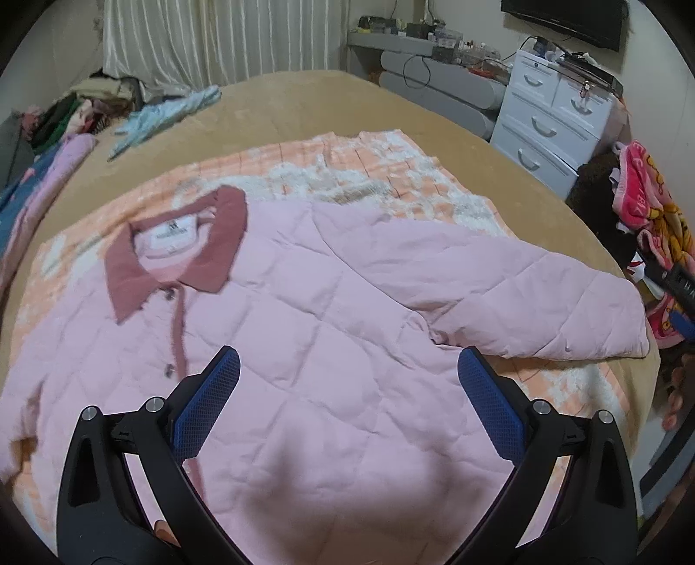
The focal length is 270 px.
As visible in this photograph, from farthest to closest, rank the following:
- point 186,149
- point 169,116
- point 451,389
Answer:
point 169,116, point 186,149, point 451,389

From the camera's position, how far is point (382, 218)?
0.32m

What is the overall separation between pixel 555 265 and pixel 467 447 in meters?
0.27

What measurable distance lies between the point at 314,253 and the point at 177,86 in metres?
2.47

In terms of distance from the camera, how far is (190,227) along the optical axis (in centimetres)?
32.0

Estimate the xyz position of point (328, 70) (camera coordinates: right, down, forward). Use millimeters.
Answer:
(-104, -1158, 1175)

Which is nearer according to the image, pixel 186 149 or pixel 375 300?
pixel 375 300

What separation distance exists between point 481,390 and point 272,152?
499 mm

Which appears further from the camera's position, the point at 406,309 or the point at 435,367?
the point at 406,309

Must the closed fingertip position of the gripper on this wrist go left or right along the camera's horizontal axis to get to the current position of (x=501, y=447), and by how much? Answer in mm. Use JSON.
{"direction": "right", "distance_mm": 50}

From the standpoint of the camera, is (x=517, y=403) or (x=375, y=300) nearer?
(x=517, y=403)

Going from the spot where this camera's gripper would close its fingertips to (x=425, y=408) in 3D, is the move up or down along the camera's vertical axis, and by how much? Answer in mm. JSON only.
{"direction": "down", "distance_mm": 70}

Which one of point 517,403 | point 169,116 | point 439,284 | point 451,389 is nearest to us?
point 517,403

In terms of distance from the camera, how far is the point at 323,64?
1.96 m

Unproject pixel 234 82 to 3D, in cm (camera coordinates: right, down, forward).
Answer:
(-102.0, -175.4, 179.0)

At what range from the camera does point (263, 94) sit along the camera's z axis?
832 mm

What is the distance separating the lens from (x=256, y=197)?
15.36 inches

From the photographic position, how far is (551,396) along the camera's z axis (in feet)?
0.67

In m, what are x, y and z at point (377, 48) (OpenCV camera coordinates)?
(0.245, -1.855, 1.569)

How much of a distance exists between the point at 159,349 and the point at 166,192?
33.4 centimetres

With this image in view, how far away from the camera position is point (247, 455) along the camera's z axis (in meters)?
0.16

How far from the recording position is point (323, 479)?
0.15 meters

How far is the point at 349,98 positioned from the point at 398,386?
34.99 inches

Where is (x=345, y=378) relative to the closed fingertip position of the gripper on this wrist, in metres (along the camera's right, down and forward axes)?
(-0.001, 0.049, 0.079)

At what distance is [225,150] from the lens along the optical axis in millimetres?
508

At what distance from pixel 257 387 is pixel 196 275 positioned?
0.496 feet

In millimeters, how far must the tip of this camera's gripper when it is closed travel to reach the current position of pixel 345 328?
106
